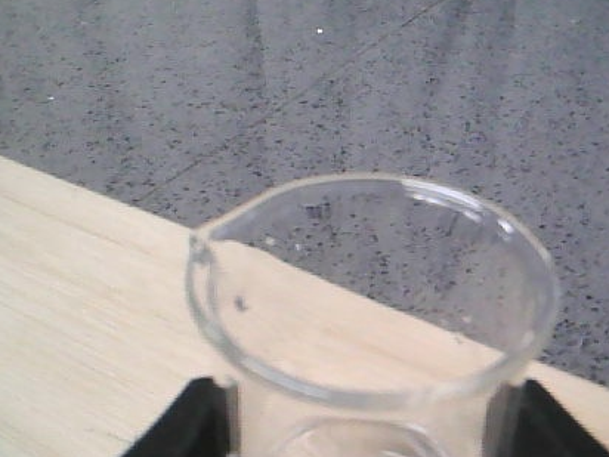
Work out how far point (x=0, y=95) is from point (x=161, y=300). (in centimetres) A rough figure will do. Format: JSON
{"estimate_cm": 20}
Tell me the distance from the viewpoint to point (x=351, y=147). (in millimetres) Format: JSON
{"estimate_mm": 303}
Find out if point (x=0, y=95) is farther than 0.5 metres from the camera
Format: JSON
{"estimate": false}
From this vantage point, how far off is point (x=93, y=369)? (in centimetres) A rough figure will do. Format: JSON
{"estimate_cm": 18}
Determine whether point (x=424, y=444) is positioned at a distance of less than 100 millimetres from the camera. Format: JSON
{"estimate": false}
